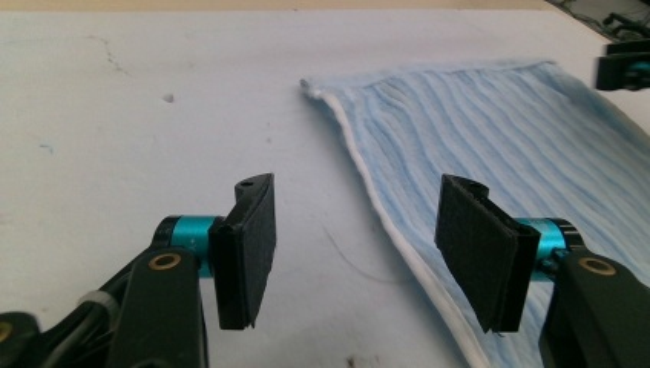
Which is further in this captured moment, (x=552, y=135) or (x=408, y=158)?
(x=552, y=135)

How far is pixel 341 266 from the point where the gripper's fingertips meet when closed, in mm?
39

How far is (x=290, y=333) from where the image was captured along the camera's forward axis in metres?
0.12

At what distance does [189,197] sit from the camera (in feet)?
0.47

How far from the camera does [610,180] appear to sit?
0.23 meters

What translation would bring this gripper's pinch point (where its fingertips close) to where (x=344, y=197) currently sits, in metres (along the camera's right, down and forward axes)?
(0.000, -0.001, 0.051)

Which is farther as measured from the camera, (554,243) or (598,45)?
(598,45)

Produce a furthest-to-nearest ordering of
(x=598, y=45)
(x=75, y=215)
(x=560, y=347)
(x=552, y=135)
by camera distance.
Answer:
(x=598, y=45) > (x=552, y=135) > (x=75, y=215) > (x=560, y=347)

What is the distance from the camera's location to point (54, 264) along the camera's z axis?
116 mm

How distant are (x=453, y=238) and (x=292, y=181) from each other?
0.09m

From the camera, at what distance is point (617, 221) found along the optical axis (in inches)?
7.97

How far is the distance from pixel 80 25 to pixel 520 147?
0.962 ft

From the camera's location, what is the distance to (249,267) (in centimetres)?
7.5

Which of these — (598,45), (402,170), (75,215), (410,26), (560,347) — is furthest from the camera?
(598,45)

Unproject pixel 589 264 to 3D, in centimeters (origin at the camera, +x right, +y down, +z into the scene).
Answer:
(5.2, 1.6, 6.5)

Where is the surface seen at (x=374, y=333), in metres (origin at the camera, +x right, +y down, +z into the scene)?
(0.019, 0.057, 0.127)

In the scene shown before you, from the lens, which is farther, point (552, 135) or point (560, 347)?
point (552, 135)

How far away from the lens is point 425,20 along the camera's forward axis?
326 millimetres

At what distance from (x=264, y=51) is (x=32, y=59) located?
0.13 m

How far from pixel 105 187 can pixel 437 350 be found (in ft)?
0.49

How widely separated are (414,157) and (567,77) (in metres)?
0.23

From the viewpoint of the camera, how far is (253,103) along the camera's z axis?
19.2 centimetres

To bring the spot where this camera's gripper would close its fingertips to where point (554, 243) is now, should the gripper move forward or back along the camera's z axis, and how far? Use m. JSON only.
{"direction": "back", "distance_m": 0.039}

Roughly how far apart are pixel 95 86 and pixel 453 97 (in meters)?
0.23

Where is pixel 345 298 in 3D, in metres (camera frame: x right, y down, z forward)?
(0.008, 0.046, 0.133)

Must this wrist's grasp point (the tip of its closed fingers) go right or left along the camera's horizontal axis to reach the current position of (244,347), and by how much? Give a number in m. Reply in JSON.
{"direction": "left", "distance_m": 0.037}

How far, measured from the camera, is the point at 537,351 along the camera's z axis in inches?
5.41
